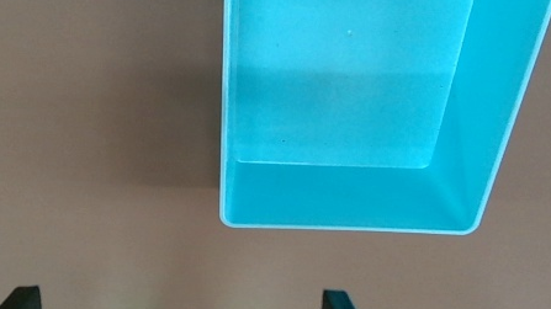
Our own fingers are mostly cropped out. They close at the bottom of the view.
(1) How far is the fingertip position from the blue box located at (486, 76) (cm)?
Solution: 37.5
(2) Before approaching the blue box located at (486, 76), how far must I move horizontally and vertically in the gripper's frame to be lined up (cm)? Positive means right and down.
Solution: (25.3, -7.5)
